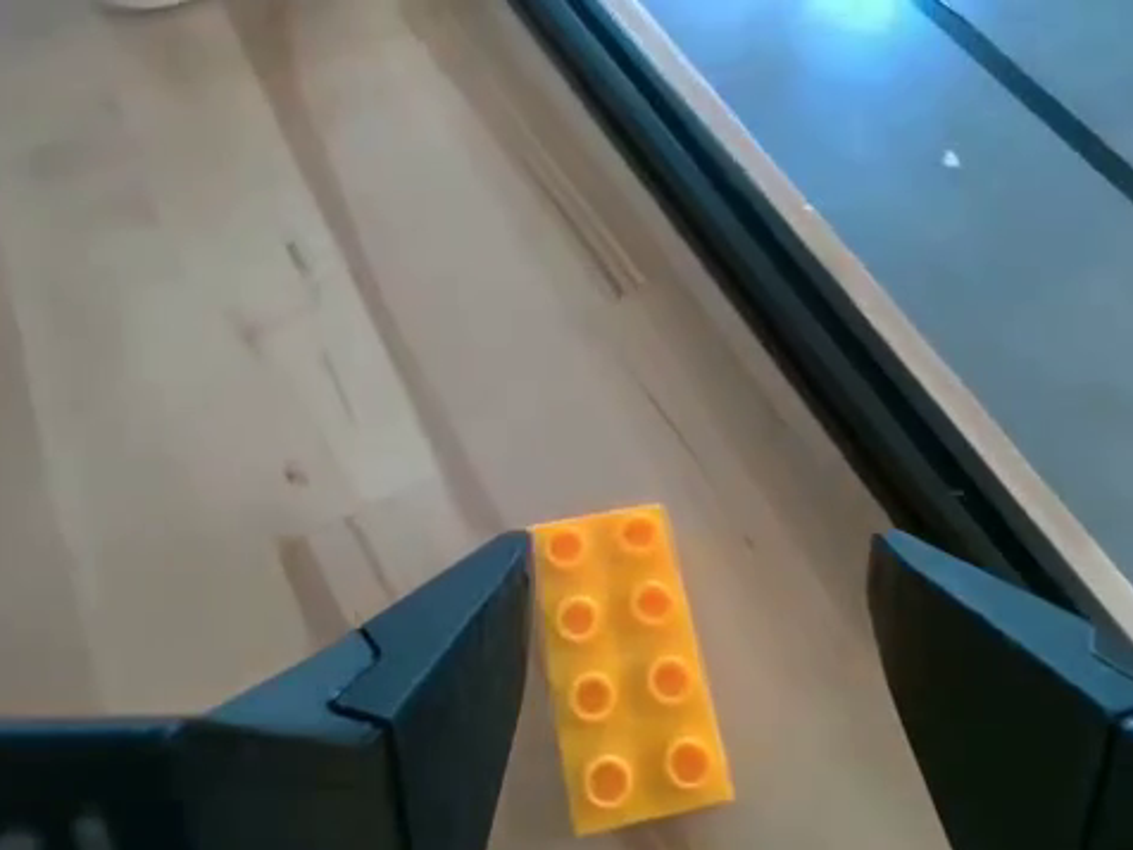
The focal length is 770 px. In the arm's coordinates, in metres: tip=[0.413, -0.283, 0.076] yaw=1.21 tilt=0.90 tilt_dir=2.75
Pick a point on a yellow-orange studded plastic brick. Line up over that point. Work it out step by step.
Yellow-orange studded plastic brick: at (639, 739)
Where the gripper would land: (674, 666)
Error right in the image ≈ -0.007 m
Error up in the image ≈ -0.015 m
Image right, in the arm's axes = (cos(yaw), sin(yaw)) = (cos(1.21), sin(1.21)) = (0.353, 0.936)
Image up, in the arm's axes = (-sin(yaw), cos(yaw)) = (-0.936, 0.353)
Move = error right * image right + error up * image up = -0.007 * (0.353, 0.936) + (-0.015) * (-0.936, 0.353) = (0.012, -0.012) m
New position = tip + move = (0.413, -0.283) + (0.012, -0.012) = (0.425, -0.295) m
Distance to move = sqrt(0.012^2 + (-0.012)^2) = 0.017 m
Lined up before the move (within 0.02 m)? 0.017 < 0.02, so yes
